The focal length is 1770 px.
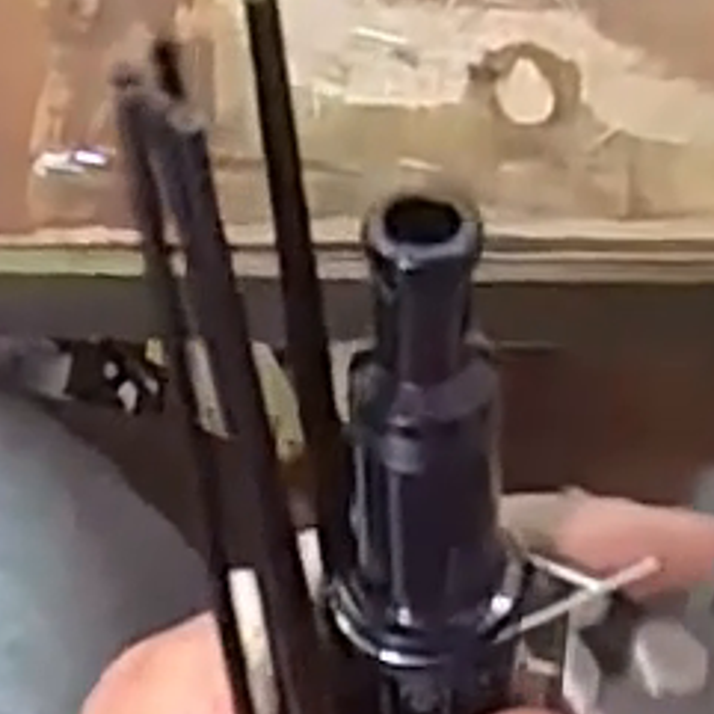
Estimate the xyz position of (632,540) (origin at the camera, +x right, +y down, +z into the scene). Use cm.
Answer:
(3.8, 2.6, 24.7)

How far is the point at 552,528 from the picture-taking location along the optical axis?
0.812ft

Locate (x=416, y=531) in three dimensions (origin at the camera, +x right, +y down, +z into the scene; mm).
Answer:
(8, 22, 225)

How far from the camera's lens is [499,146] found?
40.7cm

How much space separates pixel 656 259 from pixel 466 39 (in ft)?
0.233

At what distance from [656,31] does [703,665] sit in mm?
221

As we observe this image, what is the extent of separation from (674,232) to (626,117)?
0.031m

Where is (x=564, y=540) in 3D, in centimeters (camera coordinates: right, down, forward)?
(2.9, 2.6, 24.7)

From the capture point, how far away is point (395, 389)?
209 millimetres

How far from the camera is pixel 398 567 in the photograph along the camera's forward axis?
228mm

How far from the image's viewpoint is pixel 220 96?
1.371 feet

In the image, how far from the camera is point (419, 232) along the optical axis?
19.7 cm

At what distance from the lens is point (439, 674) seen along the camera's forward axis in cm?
24.1

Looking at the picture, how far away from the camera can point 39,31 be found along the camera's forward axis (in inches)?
16.70

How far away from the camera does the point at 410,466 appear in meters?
0.216
